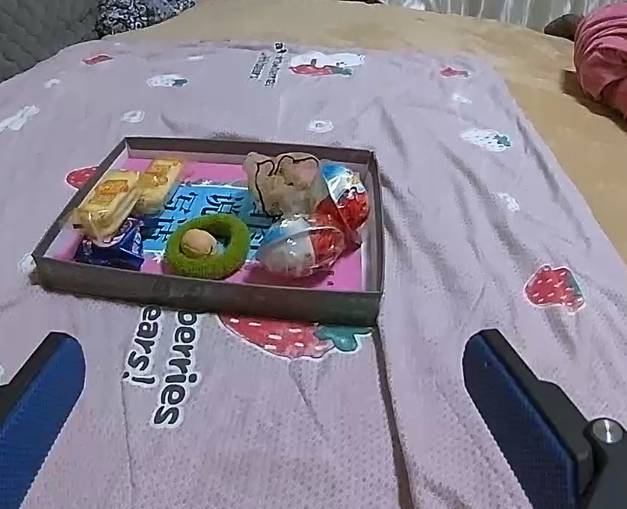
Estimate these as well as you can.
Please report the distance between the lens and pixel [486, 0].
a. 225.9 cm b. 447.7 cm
a. 225.9 cm
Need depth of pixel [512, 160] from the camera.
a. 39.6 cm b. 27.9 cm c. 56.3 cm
c. 56.3 cm
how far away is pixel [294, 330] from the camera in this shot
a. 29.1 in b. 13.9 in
b. 13.9 in
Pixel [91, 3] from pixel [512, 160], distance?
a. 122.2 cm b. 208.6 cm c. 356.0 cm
a. 122.2 cm
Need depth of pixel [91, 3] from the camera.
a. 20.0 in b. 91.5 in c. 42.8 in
c. 42.8 in
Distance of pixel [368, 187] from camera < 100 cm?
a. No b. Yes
b. Yes
